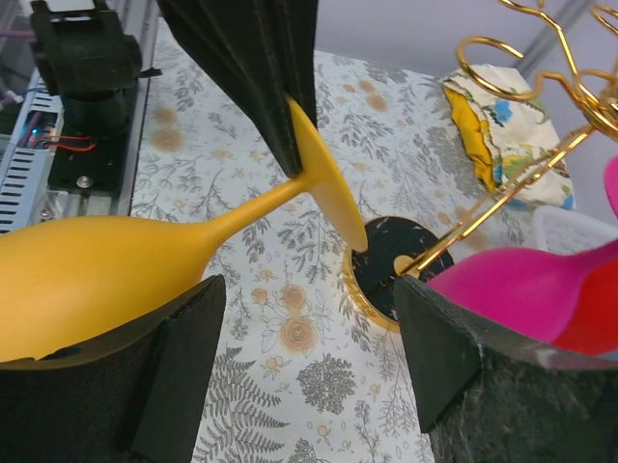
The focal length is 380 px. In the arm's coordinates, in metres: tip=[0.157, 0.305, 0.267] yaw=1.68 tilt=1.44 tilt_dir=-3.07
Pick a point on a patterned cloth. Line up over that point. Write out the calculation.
Patterned cloth: pixel (310, 388)
Spot straight below the gripper: (232, 391)
Offset right in the image ≈ 0.078 m
Offset up in the image ≈ 0.008 m
Image right, in the arm's axes = (cos(yaw), sin(yaw)) = (cos(1.68), sin(1.68)) = (-0.109, 0.994)
Image up, in the arm's axes = (-sin(yaw), cos(yaw)) = (-0.994, -0.109)
Move = offset right × image right + offset up × image up = 0.078 × (-0.109, 0.994) + 0.008 × (-0.994, -0.109) = (-0.016, 0.077) m
Target = tip + move = (0.157, 0.305) + (-0.016, 0.077) = (0.141, 0.382) m
Length of the move = √((-0.016)² + 0.077²) = 0.079 m
Lined up already (within 0.02 m)? 0.079 ≥ 0.02, so no
